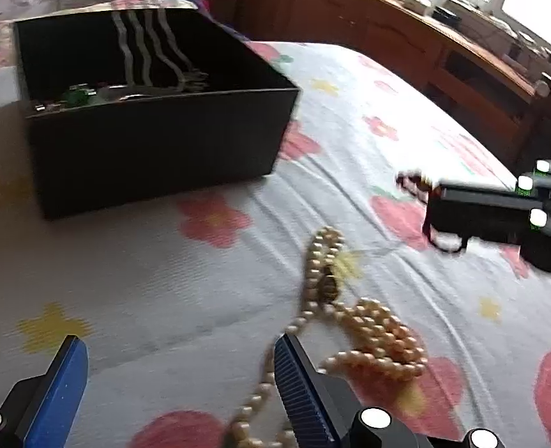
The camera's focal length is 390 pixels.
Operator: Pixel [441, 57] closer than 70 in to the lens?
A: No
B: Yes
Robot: B
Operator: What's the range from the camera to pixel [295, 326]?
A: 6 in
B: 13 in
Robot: A
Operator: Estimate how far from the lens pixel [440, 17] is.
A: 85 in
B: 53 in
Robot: B
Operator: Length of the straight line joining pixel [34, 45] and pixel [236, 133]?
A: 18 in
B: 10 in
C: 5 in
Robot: C
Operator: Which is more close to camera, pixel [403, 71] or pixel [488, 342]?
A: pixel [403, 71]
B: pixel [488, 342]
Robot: B
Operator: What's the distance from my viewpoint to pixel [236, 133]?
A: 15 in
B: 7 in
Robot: B
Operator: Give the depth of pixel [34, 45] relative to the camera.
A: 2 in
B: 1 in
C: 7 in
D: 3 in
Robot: C
